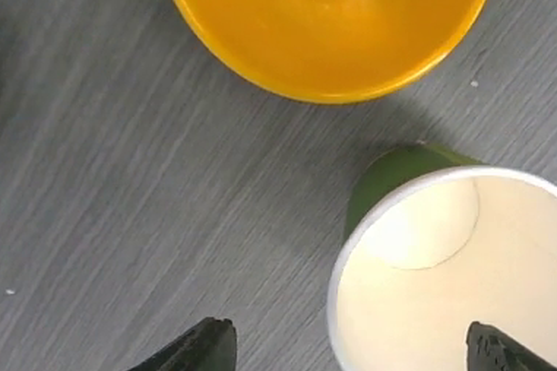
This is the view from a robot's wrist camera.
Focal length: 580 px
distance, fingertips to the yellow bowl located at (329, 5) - 5 in
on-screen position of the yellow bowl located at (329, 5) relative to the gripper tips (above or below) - above
